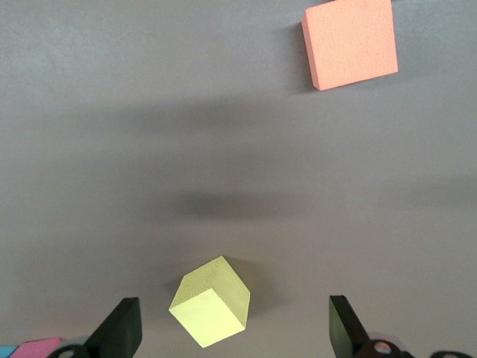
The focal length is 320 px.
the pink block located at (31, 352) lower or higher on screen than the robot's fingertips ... lower
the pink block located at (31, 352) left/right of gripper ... left
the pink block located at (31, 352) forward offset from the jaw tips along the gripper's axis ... 0.256 metres
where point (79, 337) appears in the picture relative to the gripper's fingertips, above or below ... below
